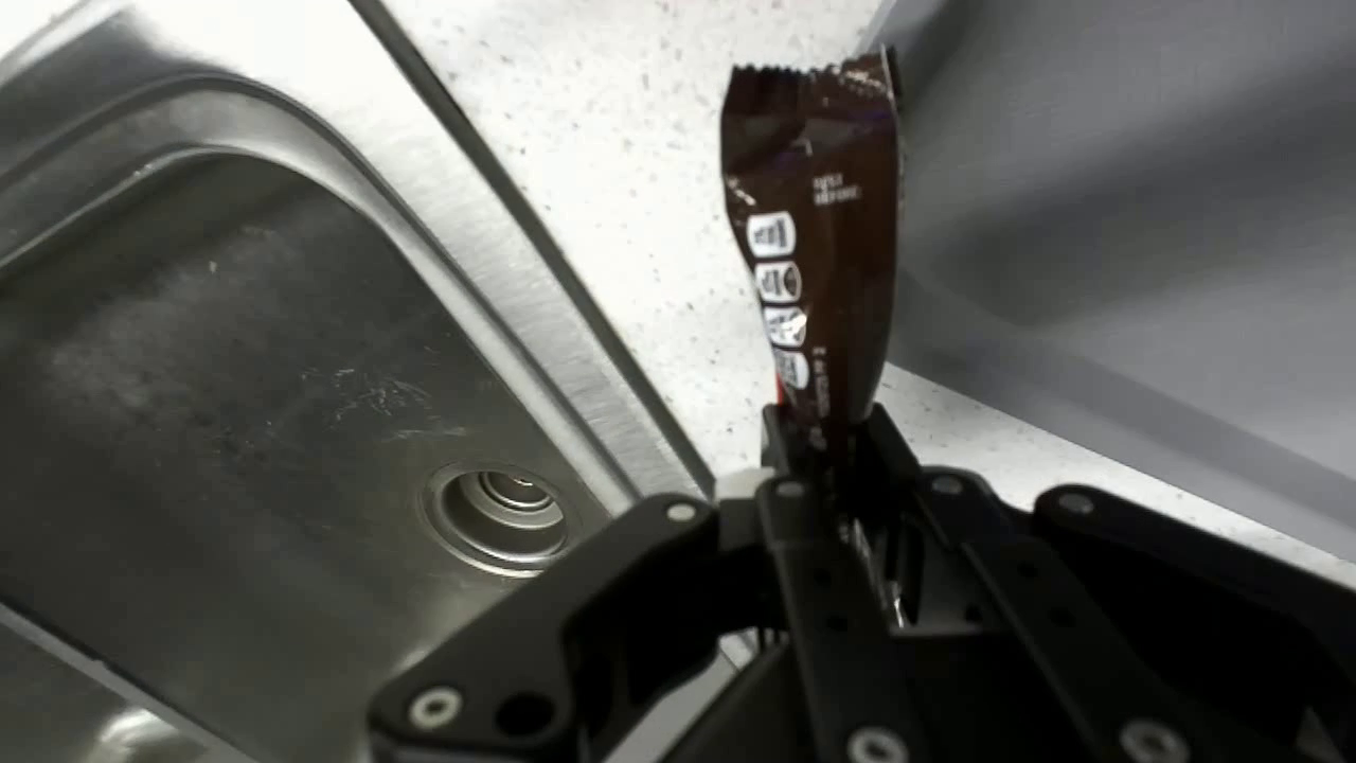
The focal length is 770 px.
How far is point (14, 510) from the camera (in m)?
0.422
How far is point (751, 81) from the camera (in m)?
0.123
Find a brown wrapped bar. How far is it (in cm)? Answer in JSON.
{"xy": [816, 243], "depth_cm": 12.6}
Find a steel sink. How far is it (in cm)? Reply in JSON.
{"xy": [266, 350], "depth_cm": 42.8}
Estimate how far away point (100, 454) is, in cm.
45.8
